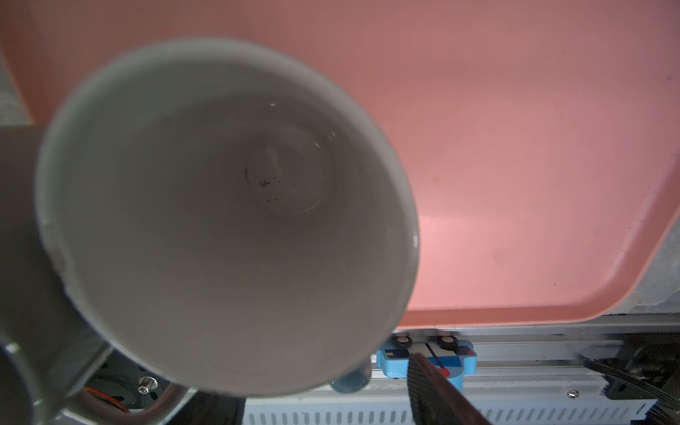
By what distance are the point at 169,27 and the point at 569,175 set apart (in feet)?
0.803

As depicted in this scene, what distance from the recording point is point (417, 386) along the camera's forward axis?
0.084 meters

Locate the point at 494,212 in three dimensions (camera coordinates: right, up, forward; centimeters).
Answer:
(11.1, 0.6, 16.1)

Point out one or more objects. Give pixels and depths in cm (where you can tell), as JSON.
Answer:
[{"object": "cream-lined mug", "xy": [221, 221]}, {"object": "pink tray", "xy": [460, 236], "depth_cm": 16.7}]

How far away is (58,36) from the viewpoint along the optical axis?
0.121m

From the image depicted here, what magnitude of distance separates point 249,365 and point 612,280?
0.265 m

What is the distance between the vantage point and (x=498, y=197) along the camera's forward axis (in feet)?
0.514

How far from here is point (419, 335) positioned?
0.666 feet

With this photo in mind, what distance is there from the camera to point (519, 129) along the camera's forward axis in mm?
140

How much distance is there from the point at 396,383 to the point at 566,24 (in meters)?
0.263

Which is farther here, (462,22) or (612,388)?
(612,388)

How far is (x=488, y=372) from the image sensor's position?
221mm

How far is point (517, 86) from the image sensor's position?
0.431ft

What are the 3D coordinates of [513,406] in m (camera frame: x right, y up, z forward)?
(0.184, -0.174, 0.239)

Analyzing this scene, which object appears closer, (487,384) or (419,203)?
(419,203)

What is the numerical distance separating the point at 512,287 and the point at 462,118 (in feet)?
0.432

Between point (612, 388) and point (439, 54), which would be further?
point (612, 388)

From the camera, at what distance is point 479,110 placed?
0.447ft
